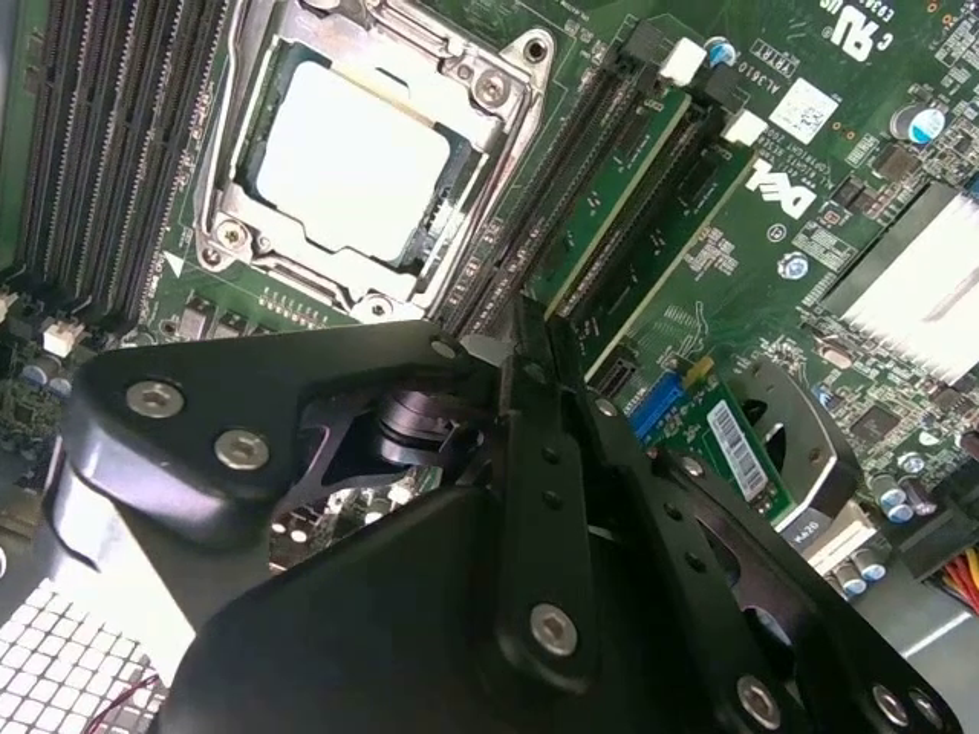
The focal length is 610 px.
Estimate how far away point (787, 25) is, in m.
0.143
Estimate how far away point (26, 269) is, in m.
0.182
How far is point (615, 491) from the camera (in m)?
0.104
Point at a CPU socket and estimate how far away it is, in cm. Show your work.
Location: (372, 136)
Edge pixels: (215, 126), (503, 185)
Size in pixels = sqrt((503 - 215)**2 + (185 - 126)**2) = 294 px
Physical size ~ 7.8 cm
Depth = focal length * physical size / size in pixels = 610 * 7.8 / 294 = 16.2 cm
